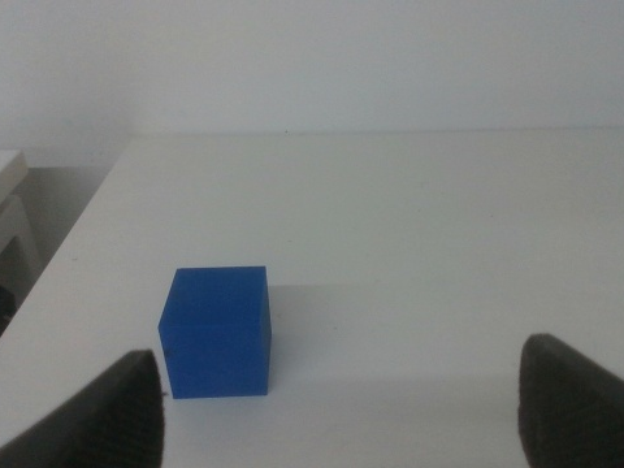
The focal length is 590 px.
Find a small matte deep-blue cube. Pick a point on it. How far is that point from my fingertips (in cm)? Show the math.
Where the fingertips would meet: pixel (351, 377), depth ≈ 11.9 cm
Small matte deep-blue cube: pixel (215, 324), depth ≈ 29.6 cm
Ahead = object depth − fingertip depth = 29.6 − 11.9 = 17.7 cm
Right of the fingertips ≈ -6.3 cm
Down from the fingertips ≈ 1.6 cm
Straight-line distance = √(ahead² + right² + down²) = √(17.7² + (-6.3)² + 1.6²) = 18.9 cm
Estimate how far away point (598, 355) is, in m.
0.339
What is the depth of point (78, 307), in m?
0.391
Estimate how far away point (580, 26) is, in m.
0.573
